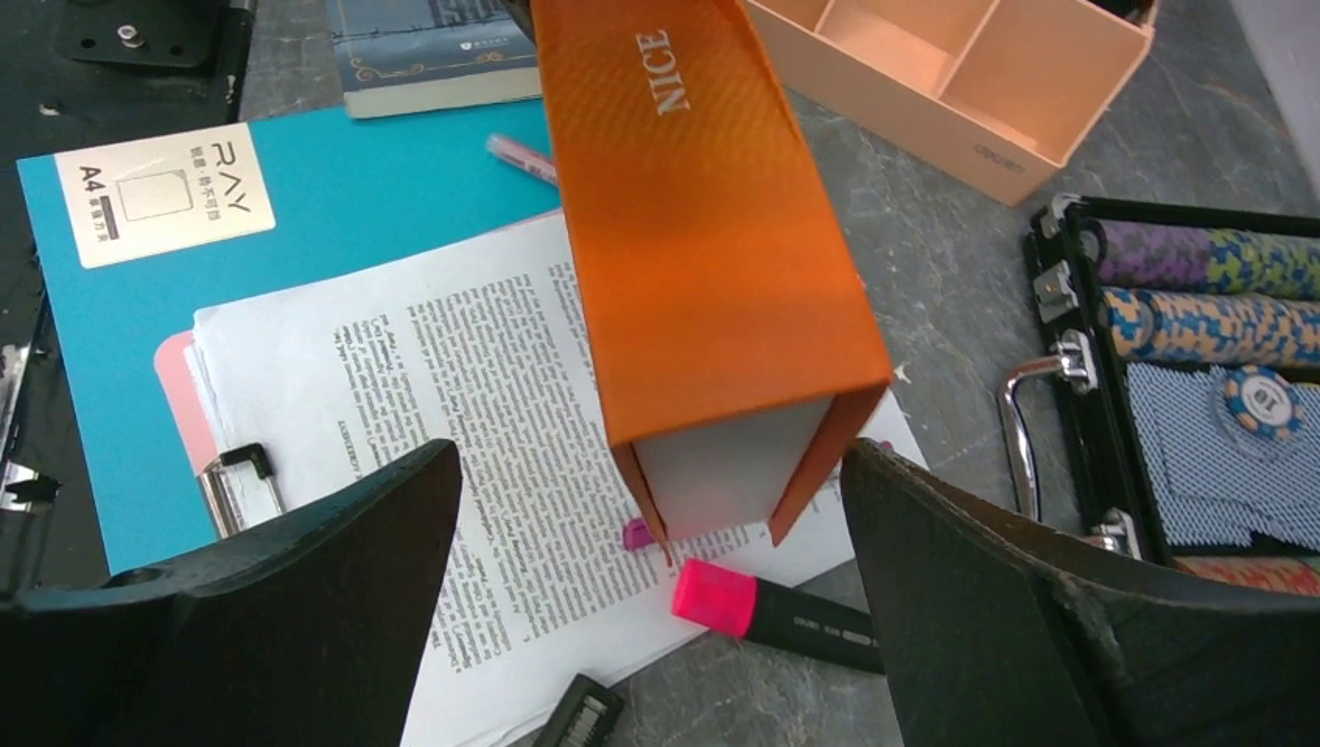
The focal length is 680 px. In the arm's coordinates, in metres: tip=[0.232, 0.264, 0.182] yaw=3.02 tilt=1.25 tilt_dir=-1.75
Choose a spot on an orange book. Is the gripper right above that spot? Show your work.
Orange book: pixel (744, 372)
Spot straight below the gripper: (649, 451)
Error right in the picture ≈ 0.003 m
Error up in the picture ≈ -0.003 m
Picture right, in the arm's axes = (cos(yaw), sin(yaw)) = (cos(3.02), sin(3.02)) = (-0.993, 0.121)
Picture up, in the arm's axes = (-sin(yaw), cos(yaw)) = (-0.121, -0.993)
Move = error right * picture right + error up * picture up = 0.003 * (-0.993, 0.121) + (-0.003) * (-0.121, -0.993) = (-0.003, 0.003) m
New position = tip + move = (0.232, 0.264) + (-0.003, 0.003) = (0.229, 0.267) m
Distance to move = sqrt((-0.003)^2 + 0.003^2) = 0.004 m
Lined up (within 0.02 m)? 0.004 < 0.02, so yes
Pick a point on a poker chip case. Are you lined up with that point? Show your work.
Poker chip case: pixel (1176, 288)
Spot straight below the gripper: (649, 451)
Error right in the picture ≈ 0.329 m
Error up in the picture ≈ 0.146 m
Picture right, in the arm's axes = (cos(yaw), sin(yaw)) = (cos(3.02), sin(3.02)) = (-0.993, 0.121)
Picture up, in the arm's axes = (-sin(yaw), cos(yaw)) = (-0.121, -0.993)
Move = error right * picture right + error up * picture up = 0.329 * (-0.993, 0.121) + 0.146 * (-0.121, -0.993) = (-0.344, -0.105) m
New position = tip + move = (0.232, 0.264) + (-0.344, -0.105) = (-0.112, 0.159) m
Distance to move = sqrt((-0.344)^2 + (-0.105)^2) = 0.360 m
Lined up (within 0.02 m)? 0.360 >= 0.02, so no
